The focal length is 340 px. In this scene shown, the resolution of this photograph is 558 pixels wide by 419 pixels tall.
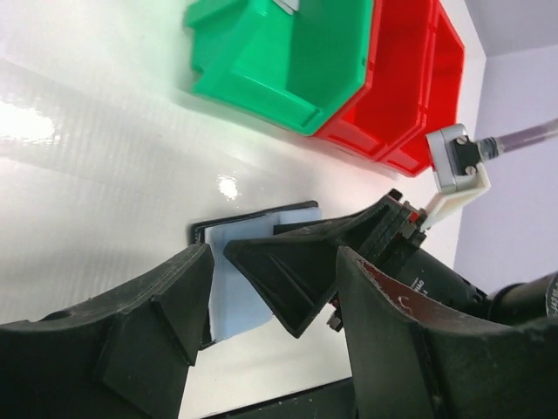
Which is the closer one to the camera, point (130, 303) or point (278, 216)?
point (130, 303)

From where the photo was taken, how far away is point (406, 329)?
0.203 ft

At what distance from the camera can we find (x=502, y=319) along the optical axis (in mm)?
181

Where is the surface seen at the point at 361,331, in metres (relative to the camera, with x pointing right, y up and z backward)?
(0.022, -0.034, -0.097)

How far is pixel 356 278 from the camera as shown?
10.6 cm

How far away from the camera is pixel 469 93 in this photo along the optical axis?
0.743 meters

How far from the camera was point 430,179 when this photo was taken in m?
0.607

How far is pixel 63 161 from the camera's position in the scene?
19.2 cm

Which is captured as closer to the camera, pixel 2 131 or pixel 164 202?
pixel 2 131

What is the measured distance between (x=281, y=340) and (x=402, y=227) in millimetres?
205

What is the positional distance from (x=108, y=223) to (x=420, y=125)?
312 mm

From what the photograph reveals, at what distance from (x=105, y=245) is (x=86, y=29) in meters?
0.128

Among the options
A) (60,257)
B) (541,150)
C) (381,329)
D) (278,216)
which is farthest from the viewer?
(541,150)

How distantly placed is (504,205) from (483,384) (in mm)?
852

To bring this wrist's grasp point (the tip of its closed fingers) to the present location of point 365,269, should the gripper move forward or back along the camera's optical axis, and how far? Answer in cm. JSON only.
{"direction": "back", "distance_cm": 4.0}

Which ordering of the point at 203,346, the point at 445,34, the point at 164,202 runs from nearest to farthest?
the point at 164,202
the point at 203,346
the point at 445,34

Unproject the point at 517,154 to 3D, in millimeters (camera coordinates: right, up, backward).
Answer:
(529, 132, -760)

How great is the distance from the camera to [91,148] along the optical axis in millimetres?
202

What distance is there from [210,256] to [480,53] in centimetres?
89.7

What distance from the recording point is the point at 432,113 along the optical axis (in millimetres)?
464

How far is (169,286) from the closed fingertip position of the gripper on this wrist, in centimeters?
6.1

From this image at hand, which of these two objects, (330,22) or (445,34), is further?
(445,34)

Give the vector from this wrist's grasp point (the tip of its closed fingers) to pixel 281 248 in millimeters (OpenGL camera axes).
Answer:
(4, -7, -76)

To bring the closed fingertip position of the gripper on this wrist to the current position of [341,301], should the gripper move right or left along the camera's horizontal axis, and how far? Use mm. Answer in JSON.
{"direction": "right", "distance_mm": 27}

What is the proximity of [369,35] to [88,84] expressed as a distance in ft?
0.680

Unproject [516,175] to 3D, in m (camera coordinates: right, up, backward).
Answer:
(0.521, 0.082, -0.752)

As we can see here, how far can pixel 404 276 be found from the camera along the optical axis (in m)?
0.215
